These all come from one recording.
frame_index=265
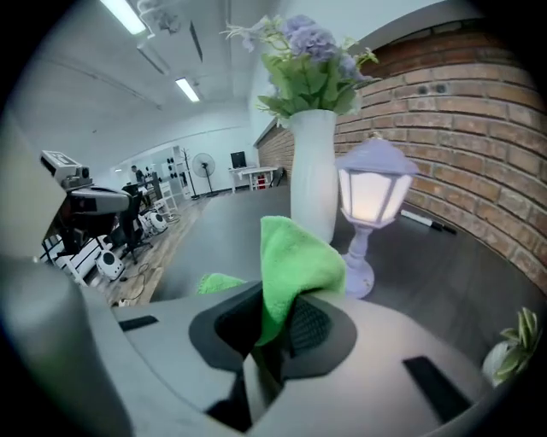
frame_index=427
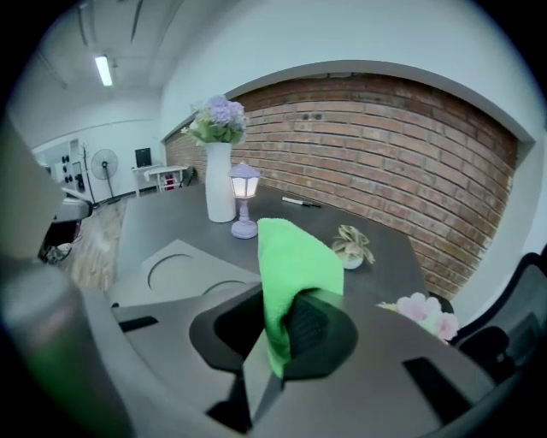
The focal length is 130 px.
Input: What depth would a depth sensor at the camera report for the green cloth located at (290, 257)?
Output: 96mm
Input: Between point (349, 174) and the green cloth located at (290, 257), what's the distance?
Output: 607mm
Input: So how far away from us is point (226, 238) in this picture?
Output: 326mm
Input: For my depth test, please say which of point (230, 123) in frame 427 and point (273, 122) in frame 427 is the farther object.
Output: point (273, 122) in frame 427
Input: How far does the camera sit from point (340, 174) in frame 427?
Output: 569mm
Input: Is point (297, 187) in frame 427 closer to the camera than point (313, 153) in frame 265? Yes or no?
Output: no
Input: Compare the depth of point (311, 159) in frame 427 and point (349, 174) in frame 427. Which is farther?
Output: point (311, 159) in frame 427
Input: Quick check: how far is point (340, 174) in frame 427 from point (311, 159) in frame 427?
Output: 173mm
